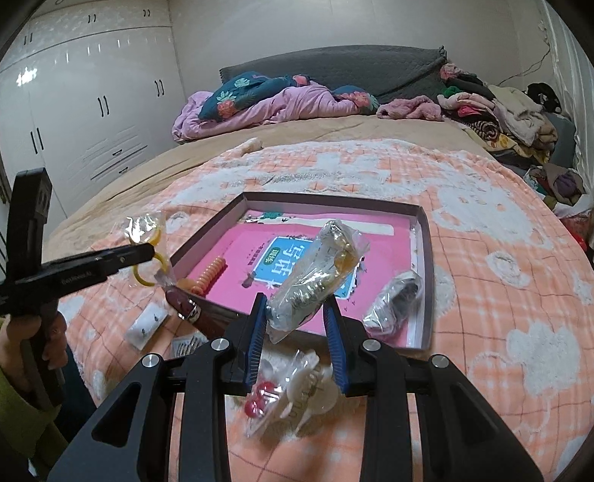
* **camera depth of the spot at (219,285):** 0.28 metres
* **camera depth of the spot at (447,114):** 1.30 metres
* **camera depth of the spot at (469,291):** 0.21 metres
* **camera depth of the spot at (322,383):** 0.15 metres
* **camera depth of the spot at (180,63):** 2.04 metres
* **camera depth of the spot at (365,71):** 1.50 metres
